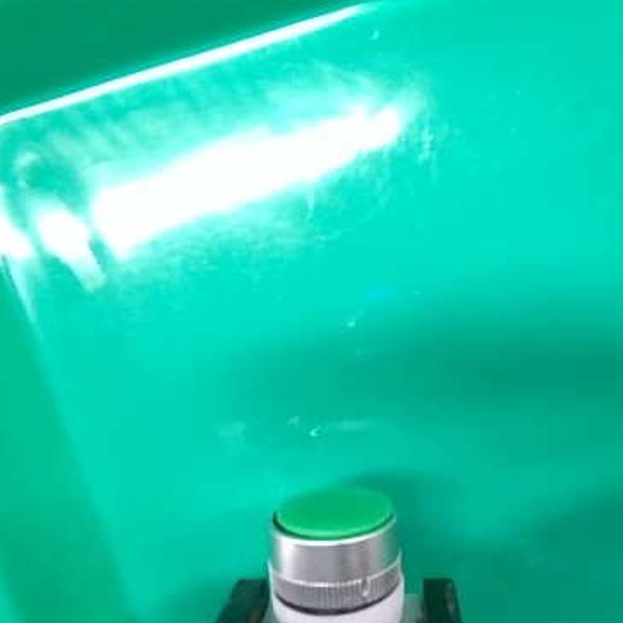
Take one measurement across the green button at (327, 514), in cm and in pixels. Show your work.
Real size: about 2.5 cm
Edges: (276, 519), (394, 508)
Size in the image = sqrt((394 - 276)^2 + (519 - 508)^2) = 119 px
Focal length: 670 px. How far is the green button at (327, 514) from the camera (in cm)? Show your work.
Distance = focal length * real size / size in the image = 670 * 2.5 / 119 = 14.1 cm
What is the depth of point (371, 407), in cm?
17.1
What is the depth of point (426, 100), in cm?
15.7
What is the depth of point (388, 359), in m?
0.169
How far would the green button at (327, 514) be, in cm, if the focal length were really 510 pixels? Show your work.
Distance = focal length * real size / size in the image = 510 * 2.5 / 119 = 10.7 cm
